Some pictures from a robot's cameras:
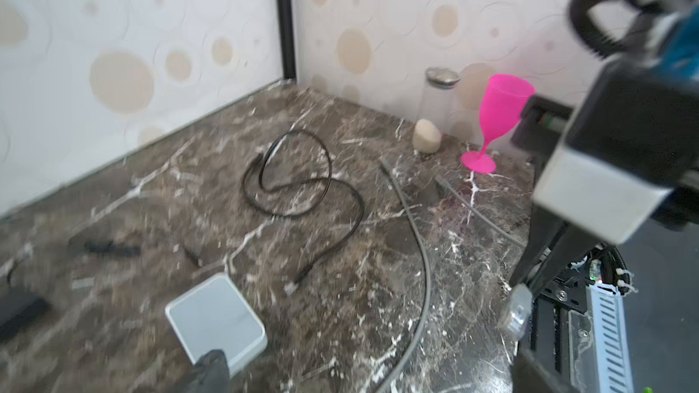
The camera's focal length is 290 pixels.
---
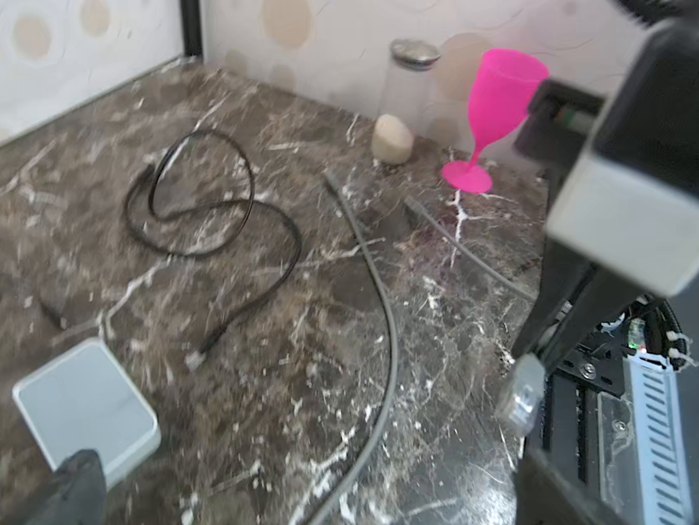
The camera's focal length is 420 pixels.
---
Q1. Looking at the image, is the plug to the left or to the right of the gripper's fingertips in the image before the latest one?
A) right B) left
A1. A) right

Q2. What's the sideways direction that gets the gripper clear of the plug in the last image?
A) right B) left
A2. B) left

